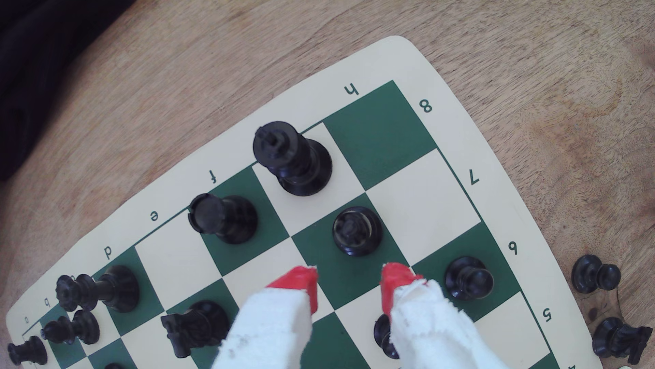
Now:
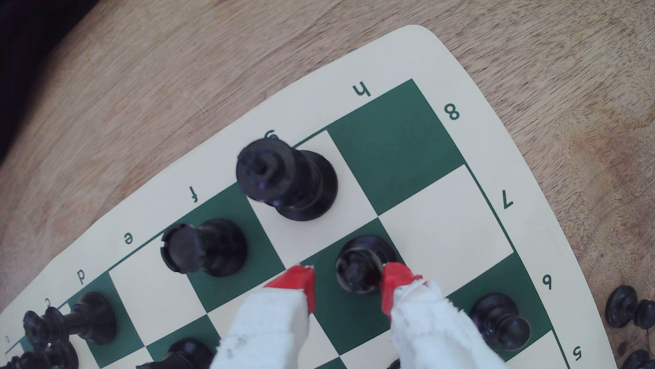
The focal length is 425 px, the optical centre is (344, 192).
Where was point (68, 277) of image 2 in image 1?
[95, 253]
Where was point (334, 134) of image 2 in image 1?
[329, 125]
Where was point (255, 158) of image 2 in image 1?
[269, 133]
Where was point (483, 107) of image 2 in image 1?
[453, 102]
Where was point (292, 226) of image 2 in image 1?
[295, 200]
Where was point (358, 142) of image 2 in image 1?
[349, 132]
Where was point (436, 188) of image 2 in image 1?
[413, 168]
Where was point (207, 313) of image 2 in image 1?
[222, 276]
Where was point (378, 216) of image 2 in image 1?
[365, 191]
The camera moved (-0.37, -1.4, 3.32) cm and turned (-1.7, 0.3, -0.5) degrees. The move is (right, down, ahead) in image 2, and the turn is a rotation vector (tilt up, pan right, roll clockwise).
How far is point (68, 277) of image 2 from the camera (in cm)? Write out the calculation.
Same point in image 1: (95, 253)
Lens distortion: too large to triangulate
Estimated depth ~ 15.7 cm
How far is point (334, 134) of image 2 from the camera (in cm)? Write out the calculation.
Same point in image 1: (329, 125)
Lens distortion: small
Without the rotation = (329, 125) rotated by (1.7, -0.3, 0.5) degrees = (327, 112)
Shift in y = 112 - 134 = -22 px
Pixels from centre = 112 - 192 = -80 px
Depth = (focal length * move down - pixels from centre * move ahead) / shift = (425 * (-1.4) - (-80) * 3.32) / (-22) = (-595 - (-265.6)) / (-22) = -329.4 / (-22) = 15.0 cm
